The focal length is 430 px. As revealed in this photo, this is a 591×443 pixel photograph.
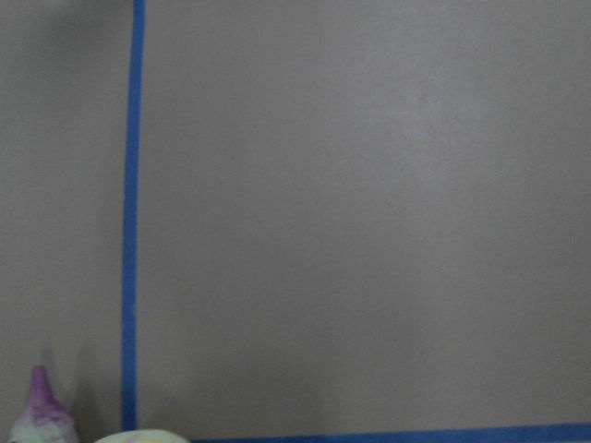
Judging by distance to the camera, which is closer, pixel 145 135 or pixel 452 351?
pixel 452 351

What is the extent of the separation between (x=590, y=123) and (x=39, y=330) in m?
0.390

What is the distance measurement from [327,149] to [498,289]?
14.2 centimetres

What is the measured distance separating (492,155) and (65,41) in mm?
333

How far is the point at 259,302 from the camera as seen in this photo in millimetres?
277

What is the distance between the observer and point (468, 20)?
1.001 ft

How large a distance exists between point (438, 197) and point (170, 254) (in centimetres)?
18.2

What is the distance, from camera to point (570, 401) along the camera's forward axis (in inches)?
9.61

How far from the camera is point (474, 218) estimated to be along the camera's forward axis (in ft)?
0.898

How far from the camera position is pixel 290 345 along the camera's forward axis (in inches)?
10.58

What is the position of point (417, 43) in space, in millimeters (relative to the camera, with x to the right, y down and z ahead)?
(88, -127, 306)

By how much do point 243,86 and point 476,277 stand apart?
20.8cm

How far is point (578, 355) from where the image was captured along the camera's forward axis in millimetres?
249

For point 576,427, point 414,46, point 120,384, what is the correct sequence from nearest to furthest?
point 576,427 < point 120,384 < point 414,46

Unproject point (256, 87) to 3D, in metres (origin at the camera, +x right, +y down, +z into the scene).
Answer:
(-0.029, -0.097, 0.311)

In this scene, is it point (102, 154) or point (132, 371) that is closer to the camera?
point (132, 371)

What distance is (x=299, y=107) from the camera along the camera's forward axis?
0.304m

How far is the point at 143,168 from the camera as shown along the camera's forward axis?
30.5cm

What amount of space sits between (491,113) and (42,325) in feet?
1.096

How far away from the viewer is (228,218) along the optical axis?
11.45 inches

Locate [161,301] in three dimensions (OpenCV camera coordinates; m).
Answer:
(-0.089, 0.054, 0.282)

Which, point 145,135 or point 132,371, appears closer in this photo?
point 132,371

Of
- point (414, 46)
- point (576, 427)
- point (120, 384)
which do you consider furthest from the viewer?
point (414, 46)
